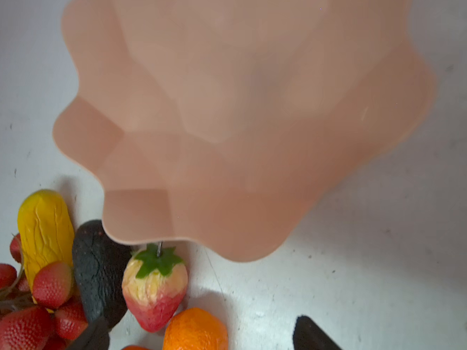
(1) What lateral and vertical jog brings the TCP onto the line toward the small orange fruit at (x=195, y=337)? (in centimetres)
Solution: 0.1 cm left; 7.7 cm down
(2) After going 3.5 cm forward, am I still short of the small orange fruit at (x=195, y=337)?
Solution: yep
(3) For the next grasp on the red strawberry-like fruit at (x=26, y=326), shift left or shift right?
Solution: left
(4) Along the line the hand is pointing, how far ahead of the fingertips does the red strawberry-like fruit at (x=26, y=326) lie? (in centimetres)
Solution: 6.4 cm
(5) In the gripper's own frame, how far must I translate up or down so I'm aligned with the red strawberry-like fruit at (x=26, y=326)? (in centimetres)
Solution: 8.5 cm down
